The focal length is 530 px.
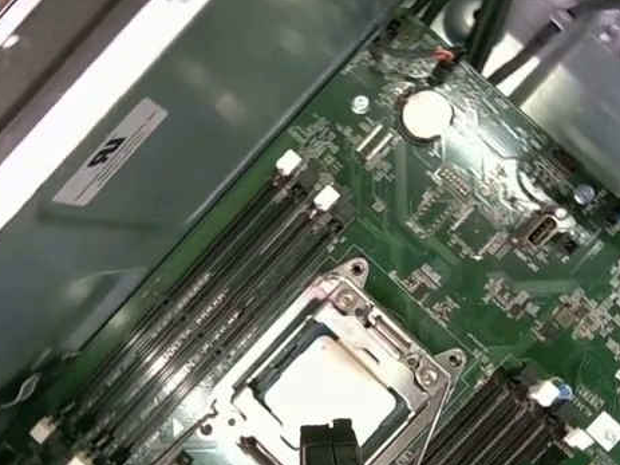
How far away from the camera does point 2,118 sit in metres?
0.077

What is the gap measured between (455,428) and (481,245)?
3.01 inches

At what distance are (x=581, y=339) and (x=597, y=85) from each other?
0.113m

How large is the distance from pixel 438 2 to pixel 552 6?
5.2cm

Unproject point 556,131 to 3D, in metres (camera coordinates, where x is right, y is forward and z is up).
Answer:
(0.110, 0.239, 0.045)

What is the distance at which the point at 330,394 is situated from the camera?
21.6cm

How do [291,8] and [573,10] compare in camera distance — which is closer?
[291,8]

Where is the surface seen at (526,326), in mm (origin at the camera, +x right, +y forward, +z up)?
(91, 223, -39)

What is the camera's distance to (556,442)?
0.211 meters

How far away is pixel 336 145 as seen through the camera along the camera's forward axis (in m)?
0.227

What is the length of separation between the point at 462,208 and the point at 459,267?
25 millimetres

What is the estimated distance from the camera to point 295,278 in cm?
22.3

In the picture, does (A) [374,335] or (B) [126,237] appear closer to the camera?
(B) [126,237]

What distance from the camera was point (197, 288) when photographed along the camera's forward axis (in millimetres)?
225

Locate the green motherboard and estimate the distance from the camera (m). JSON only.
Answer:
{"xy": [516, 247], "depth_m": 0.224}

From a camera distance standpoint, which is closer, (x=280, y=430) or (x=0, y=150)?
(x=0, y=150)

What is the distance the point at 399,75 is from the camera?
0.746ft

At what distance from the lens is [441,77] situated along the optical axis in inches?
8.86
